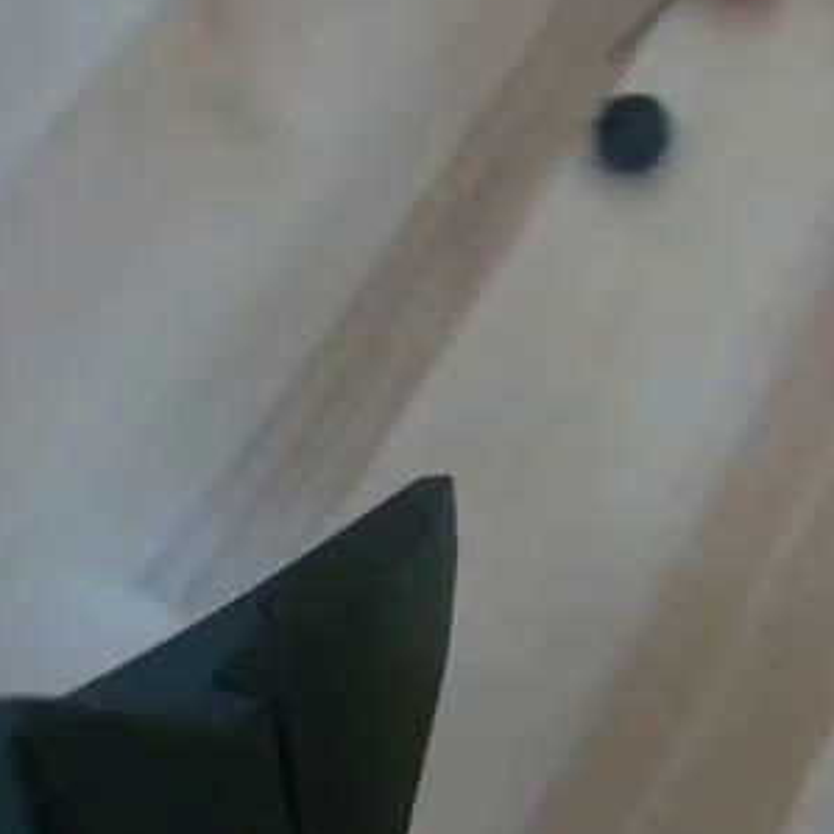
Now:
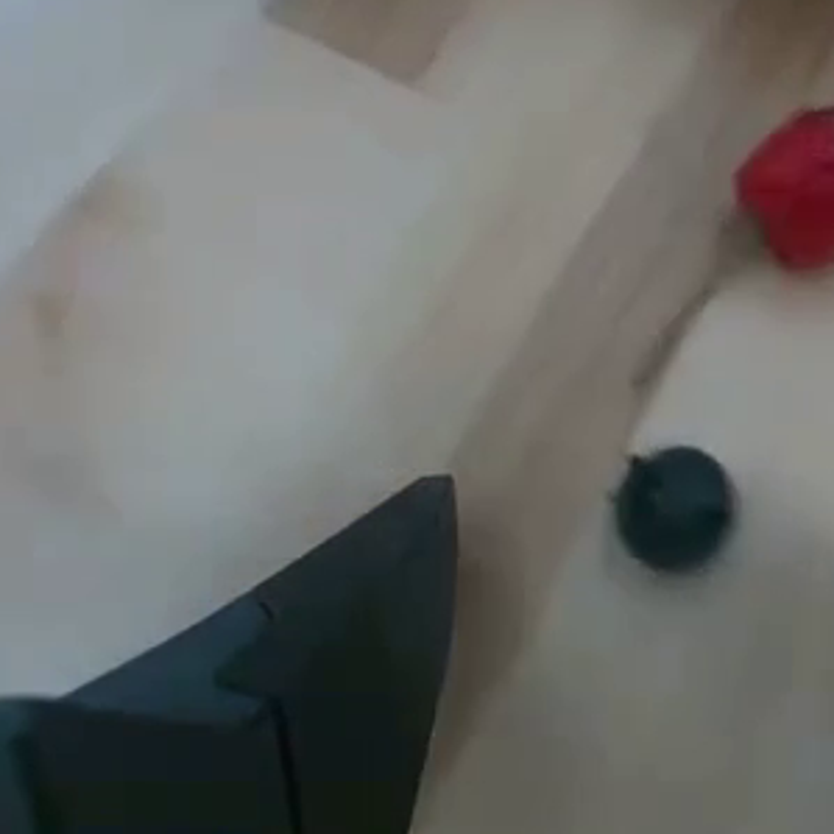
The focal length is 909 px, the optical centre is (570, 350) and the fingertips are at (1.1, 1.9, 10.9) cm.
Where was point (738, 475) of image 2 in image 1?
[679, 112]
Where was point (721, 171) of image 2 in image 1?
out of view
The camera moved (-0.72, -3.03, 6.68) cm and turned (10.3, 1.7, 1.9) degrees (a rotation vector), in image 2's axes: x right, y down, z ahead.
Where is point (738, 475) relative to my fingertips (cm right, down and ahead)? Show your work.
Match in image 1: (679, 112)
Lens distortion: small
With the camera's turn undone = (679, 112) rotated by (-10.3, -1.7, -1.9) degrees = (644, 278)
Disparity in y = 278 − 475 = -197 px
Pixels from centre = 278 − 350 = -72 px
Depth = (focal length × move down − pixels from centre × move ahead) / disparity = (909 × (-3.03) − (-72) × 6.68) / (-197) = (-2754.27 − (-480.96)) / (-197) = -2273.31 / (-197) = 11.5 cm
Right of the camera = (x − centre x) × depth / focal length = (738 − 570) × 11.5 / 909 = 2.1 cm
Down from the camera = (y − centre y) × depth / focal length = (475 − 350) × 11.5 / 909 = 1.6 cm
From the fingertips = (right, down, depth) − fingertips = (2.1, 1.6, 11.5) − (1.1, 1.9, 10.9) = (1.0, -0.3, 0.6) cm
If I closed now, would that point be between the fingertips? maybe
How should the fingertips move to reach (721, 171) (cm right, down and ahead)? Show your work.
Match in image 1: out of view, so can't triangulate
Depth by eye ≈ 13.9 cm
Right of the camera = (x − centre x) × depth / focal length = (721 − 570) × 13.9 / 909 = 2.3 cm
Down from the camera = (y − centre y) × depth / focal length = (171 − 350) × 13.9 / 909 = -2.7 cm
From the fingertips = (right, down, depth) − fingertips = (2.3, -2.7, 13.9) − (1.1, 1.9, 10.9) = (1.2, -4.6, 3.0) cm
If I closed now, would that point be between the fingertips? no
